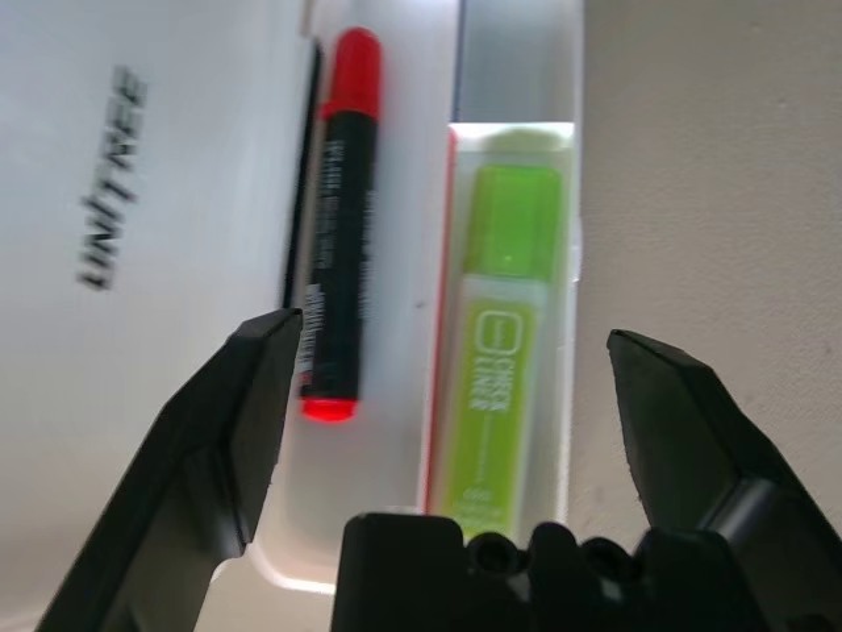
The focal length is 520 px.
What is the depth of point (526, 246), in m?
0.147
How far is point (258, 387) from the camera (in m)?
0.092
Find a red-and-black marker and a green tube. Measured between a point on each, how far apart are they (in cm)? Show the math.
Red-and-black marker: at (338, 238), depth ~ 15.6 cm
Green tube: at (497, 346), depth ~ 14.3 cm
Offset across the image ~ 5.6 cm
Depth offset = 15.6 - 14.3 = 1.3 cm
Distance = sqrt(offset across the image**2 + depth offset**2) = sqrt(5.6**2 + 1.3**2) = 5.7 cm
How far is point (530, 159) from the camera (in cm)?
15.7
